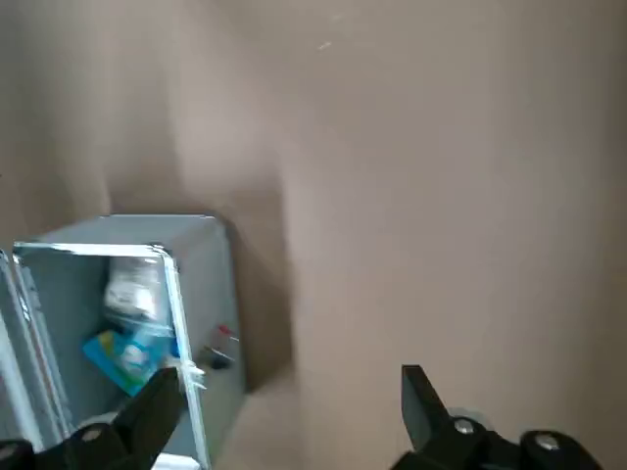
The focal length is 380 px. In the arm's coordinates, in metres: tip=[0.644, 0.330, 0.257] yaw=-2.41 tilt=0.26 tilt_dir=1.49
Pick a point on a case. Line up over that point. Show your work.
Case: at (53, 312)
Where the gripper would land: (352, 220)
Gap right in the image ≈ -0.288 m
Gap up in the image ≈ -0.083 m
Image right, in the arm's axes = (cos(yaw), sin(yaw)) = (cos(-2.41), sin(-2.41)) = (-0.744, -0.668)
Image up, in the arm's axes = (-sin(yaw), cos(yaw)) = (0.668, -0.744)
Move = gap right * image right + gap up * image up = -0.288 * (-0.744, -0.668) + (-0.083) * (0.668, -0.744) = (0.159, 0.254) m
Goal = tip + move = (0.644, 0.330) + (0.159, 0.254) = (0.803, 0.584) m
Length of the move = sqrt(0.159^2 + 0.254^2) = 0.300 m
Lined up already (within 0.02 m)? 0.300 >= 0.02, so no
